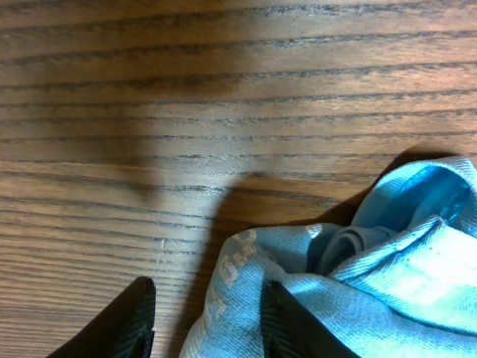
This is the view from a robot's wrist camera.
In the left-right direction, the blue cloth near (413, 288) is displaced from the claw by six centimetres right.
